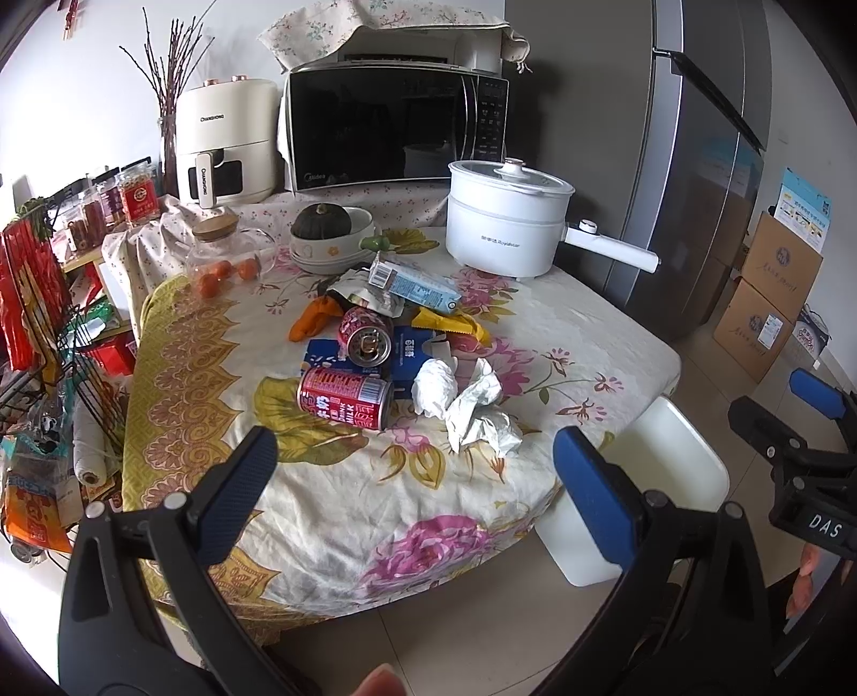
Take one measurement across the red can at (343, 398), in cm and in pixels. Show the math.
Physical size ≈ 4.8 cm
Endpoints: (338, 421), (349, 373)
Size in pixels = √((349 − 338)² + (421 − 373)²) = 49 px
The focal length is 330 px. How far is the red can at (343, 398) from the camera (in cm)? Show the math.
Distance = focal length × physical size ÷ size in pixels = 330 × 4.8 ÷ 49 = 32.3 cm
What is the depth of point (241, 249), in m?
0.530
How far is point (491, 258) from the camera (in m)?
0.534
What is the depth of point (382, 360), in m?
0.355
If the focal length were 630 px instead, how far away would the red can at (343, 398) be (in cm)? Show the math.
Distance = focal length × physical size ÷ size in pixels = 630 × 4.8 ÷ 49 = 61.7 cm
